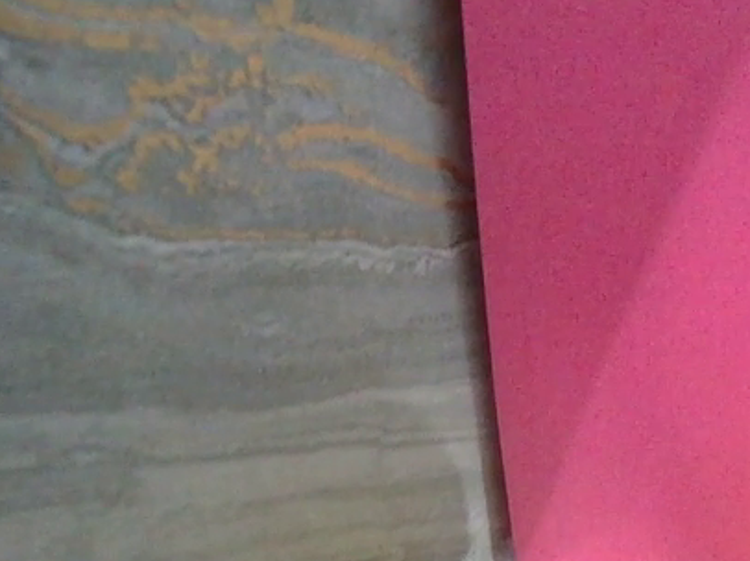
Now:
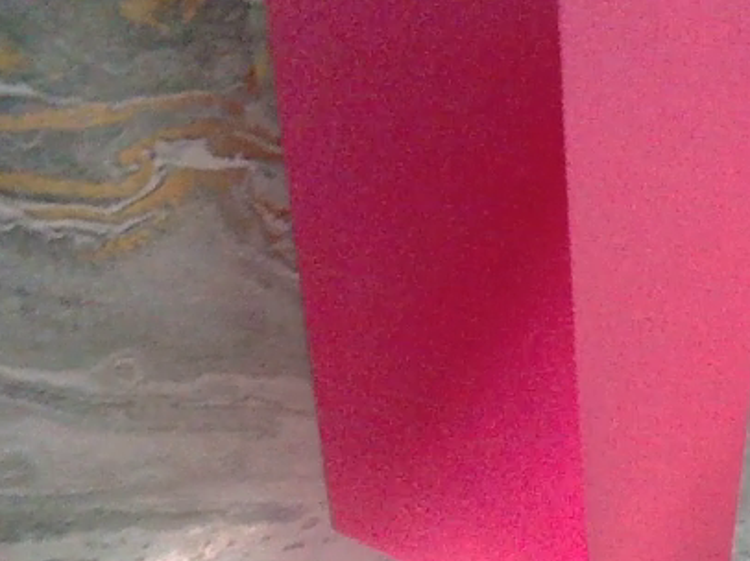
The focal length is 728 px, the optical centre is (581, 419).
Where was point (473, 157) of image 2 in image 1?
moved
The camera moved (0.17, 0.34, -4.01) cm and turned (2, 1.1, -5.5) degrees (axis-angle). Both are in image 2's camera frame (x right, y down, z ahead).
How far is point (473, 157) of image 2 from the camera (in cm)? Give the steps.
Match in image 1: it moved, so can't triangulate
Depth: about 6.8 cm
